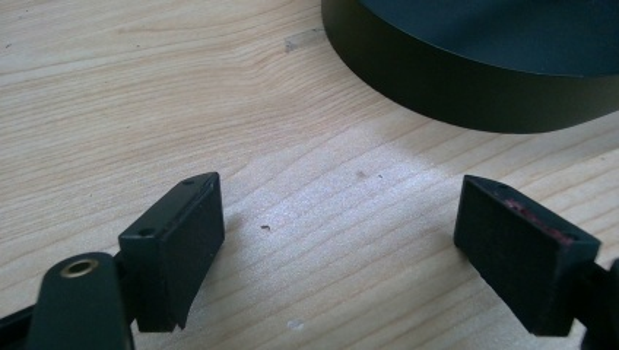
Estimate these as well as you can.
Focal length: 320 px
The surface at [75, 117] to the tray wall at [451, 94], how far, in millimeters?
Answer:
roughly 152 mm
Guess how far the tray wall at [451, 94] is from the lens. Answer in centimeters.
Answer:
12.0 cm.
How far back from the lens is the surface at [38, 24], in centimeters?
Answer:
It's 15.7 cm away.
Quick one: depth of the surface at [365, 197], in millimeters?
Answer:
Roughly 116 mm from the viewpoint.
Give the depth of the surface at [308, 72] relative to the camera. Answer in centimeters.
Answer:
Maybe 14.4 cm.
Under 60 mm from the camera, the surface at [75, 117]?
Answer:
No
